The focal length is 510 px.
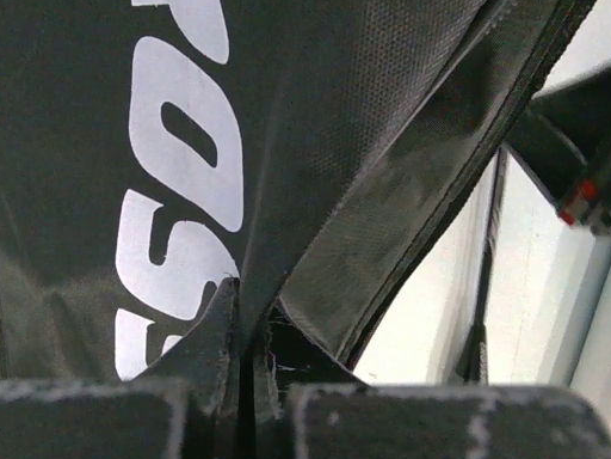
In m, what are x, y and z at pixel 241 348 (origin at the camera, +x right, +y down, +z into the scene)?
(-0.012, 0.022, 0.093)

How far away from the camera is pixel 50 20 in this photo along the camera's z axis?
0.172 meters

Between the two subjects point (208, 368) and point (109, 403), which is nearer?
point (109, 403)

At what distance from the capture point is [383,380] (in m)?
0.303

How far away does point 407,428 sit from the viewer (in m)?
0.033

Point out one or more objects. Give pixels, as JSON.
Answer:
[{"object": "bag", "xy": [107, 83]}]

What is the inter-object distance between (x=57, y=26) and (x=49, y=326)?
118 millimetres

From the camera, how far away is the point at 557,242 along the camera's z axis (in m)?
0.356

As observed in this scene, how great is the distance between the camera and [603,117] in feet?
0.762

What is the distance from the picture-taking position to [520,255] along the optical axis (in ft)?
1.117

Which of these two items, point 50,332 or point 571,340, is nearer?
point 50,332

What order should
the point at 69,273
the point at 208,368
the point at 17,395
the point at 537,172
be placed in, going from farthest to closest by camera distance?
the point at 537,172 > the point at 69,273 > the point at 208,368 > the point at 17,395

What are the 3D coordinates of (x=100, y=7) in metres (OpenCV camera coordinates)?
(-0.073, -0.079, 0.175)

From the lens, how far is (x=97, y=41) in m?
0.178

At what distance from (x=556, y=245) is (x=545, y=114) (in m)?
0.129

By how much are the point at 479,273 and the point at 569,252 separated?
0.277ft

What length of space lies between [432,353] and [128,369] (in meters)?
0.188

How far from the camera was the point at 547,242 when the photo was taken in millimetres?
351
